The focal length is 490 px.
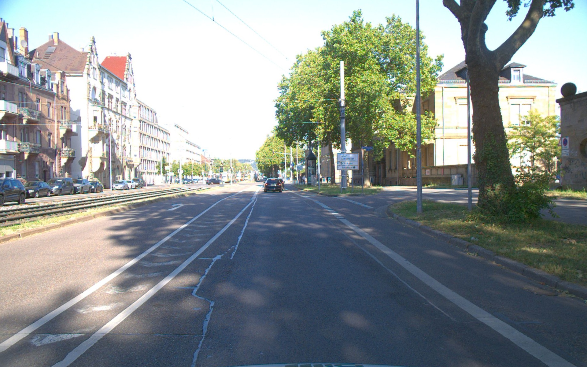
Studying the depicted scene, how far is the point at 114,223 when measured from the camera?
15622 millimetres

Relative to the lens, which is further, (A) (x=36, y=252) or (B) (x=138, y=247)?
(B) (x=138, y=247)

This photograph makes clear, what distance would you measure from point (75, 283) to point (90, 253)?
2.63 m

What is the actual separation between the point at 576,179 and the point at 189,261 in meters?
22.1

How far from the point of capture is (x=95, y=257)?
928cm

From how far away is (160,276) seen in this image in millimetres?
7554

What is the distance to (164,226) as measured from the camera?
587 inches

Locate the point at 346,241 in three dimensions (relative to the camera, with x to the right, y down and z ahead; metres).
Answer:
(1.18, 1.41, 12.01)

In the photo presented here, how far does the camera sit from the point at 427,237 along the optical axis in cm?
1290

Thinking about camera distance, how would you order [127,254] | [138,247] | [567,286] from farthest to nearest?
[138,247] → [127,254] → [567,286]

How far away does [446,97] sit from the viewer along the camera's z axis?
4877 cm

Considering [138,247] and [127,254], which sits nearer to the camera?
[127,254]

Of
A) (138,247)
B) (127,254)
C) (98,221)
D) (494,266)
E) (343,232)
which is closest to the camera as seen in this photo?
(494,266)

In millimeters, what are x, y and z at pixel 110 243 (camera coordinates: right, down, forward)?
(-4240, 1356, 11171)

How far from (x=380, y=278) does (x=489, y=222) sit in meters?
5.99

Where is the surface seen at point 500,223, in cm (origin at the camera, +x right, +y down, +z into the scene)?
(511, 102, 1245)

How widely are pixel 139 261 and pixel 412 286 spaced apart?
15.9ft

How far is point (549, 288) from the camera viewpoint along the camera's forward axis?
24.7 ft

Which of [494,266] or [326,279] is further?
[494,266]

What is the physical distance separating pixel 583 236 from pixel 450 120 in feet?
130

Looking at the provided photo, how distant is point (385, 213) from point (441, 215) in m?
3.59

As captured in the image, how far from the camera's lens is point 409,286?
731cm

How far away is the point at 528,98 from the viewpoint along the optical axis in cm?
4915
